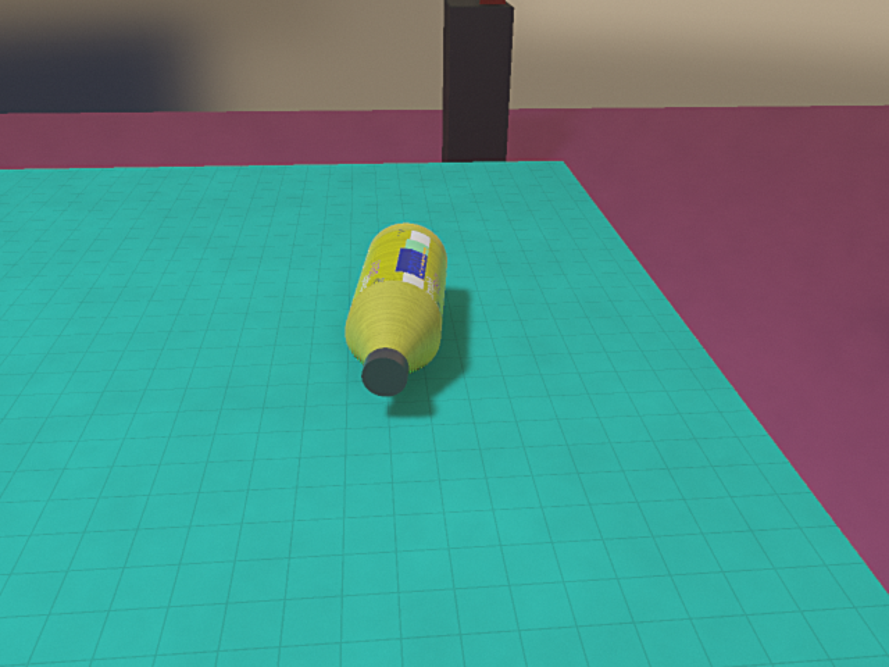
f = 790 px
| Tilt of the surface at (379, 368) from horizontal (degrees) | 90 |
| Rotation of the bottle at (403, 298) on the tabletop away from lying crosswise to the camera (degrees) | 88 |
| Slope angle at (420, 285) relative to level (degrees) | 32 |
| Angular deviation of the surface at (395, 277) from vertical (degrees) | 90 |
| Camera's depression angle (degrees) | 29 |
